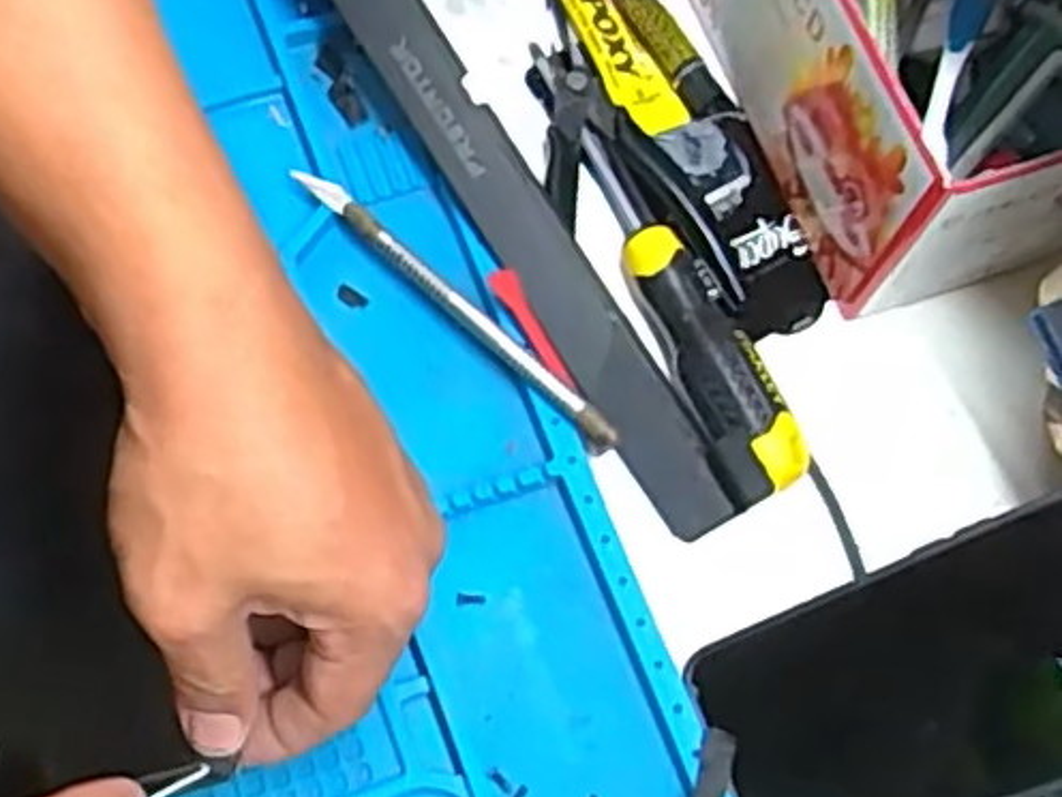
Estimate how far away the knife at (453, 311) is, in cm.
42.5
